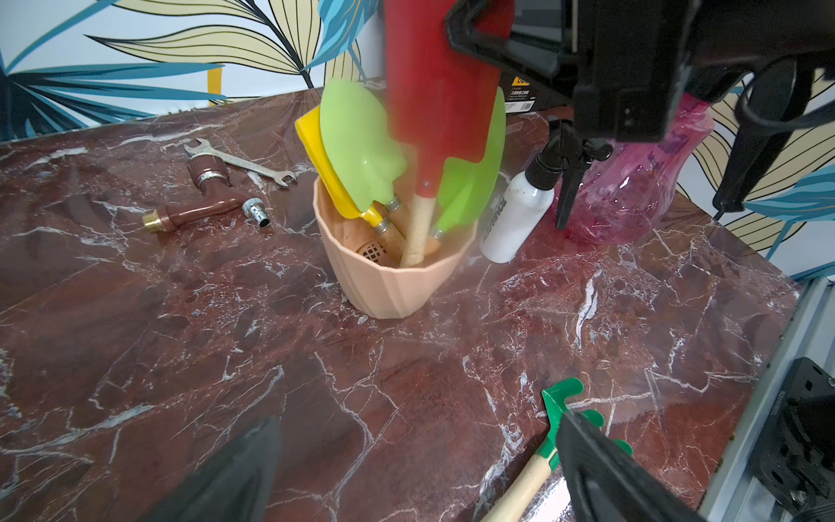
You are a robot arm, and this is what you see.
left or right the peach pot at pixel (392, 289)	left
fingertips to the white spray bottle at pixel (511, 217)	27 cm
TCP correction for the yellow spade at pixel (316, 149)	8 cm left, 6 cm up
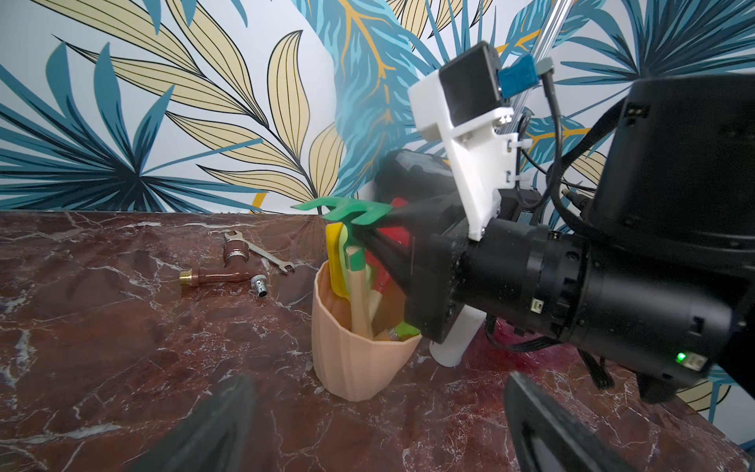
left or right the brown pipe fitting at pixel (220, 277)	left
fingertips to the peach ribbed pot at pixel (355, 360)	18 cm
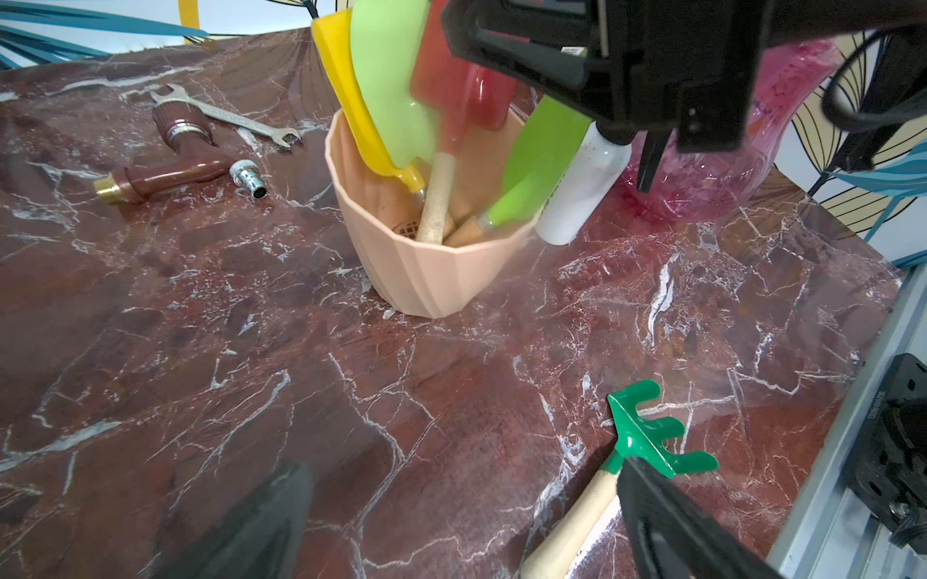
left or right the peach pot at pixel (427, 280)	left
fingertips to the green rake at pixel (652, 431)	23 cm
